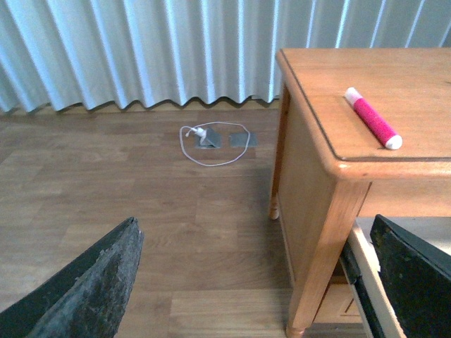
Relative to the gripper, the pink marker is on the right.
The camera is separated from the pink marker by 297 millimeters.
